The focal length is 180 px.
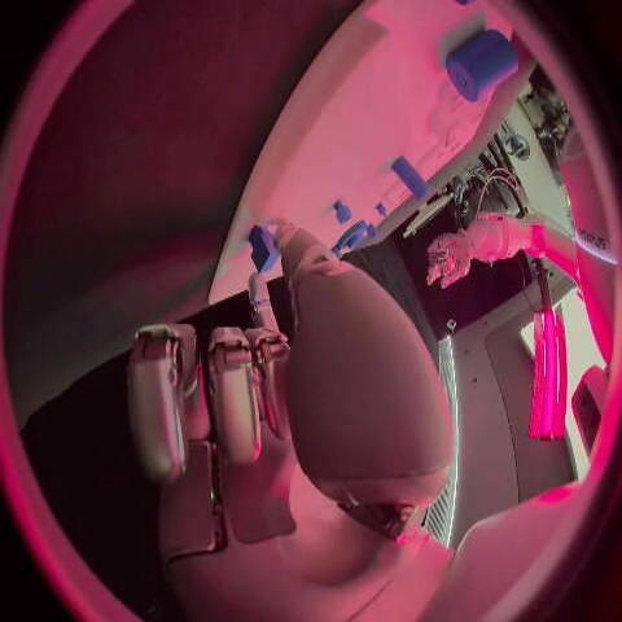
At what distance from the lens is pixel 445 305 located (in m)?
2.14

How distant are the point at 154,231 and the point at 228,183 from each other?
47mm

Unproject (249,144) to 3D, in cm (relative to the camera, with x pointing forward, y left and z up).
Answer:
(7.0, 2.9, 6.7)

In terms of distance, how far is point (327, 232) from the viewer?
0.741 feet

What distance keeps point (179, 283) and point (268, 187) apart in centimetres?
9.9

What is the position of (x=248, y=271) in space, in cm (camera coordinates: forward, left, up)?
(17.9, 6.3, 3.4)

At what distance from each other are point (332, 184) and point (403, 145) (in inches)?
3.08

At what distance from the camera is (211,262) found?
131 mm

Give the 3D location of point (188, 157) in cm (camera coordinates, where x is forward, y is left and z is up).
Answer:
(5.5, 5.2, 5.4)

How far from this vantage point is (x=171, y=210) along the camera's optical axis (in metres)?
0.07

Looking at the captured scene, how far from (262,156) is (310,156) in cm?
2.5

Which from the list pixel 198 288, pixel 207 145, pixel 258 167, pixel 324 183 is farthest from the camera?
pixel 198 288

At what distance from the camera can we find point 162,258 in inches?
3.52

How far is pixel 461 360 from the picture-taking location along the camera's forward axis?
165.7 centimetres

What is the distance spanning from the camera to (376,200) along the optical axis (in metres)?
0.23

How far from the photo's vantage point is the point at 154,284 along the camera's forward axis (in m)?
0.10

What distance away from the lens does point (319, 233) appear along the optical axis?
0.21m

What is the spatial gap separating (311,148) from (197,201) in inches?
2.56

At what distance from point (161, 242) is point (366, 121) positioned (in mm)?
130

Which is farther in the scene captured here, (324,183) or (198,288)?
(198,288)

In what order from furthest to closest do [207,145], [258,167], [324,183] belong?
1. [324,183]
2. [258,167]
3. [207,145]

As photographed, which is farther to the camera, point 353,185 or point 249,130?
point 353,185

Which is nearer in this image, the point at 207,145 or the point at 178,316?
the point at 207,145
